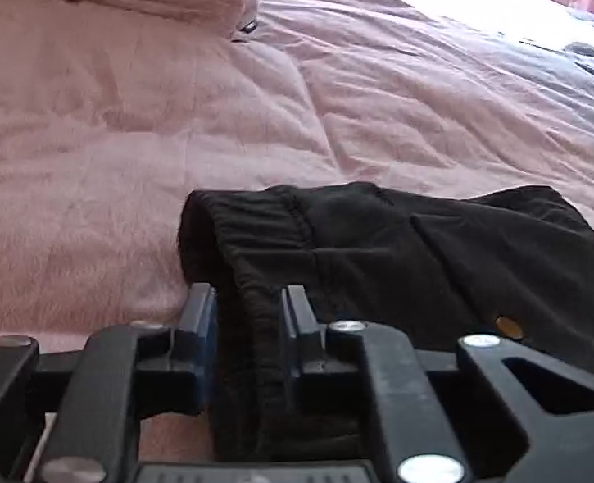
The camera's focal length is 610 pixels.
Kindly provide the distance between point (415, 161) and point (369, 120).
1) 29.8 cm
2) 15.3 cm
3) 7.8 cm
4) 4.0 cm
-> 3)
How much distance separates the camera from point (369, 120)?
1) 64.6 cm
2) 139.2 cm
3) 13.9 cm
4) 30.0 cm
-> 1)
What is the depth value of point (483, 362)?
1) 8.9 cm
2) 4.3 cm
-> 1)
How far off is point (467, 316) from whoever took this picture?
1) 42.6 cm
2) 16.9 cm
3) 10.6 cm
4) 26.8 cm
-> 4)
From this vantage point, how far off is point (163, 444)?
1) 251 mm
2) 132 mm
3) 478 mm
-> 1)
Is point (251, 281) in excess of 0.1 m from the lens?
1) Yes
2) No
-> 1)
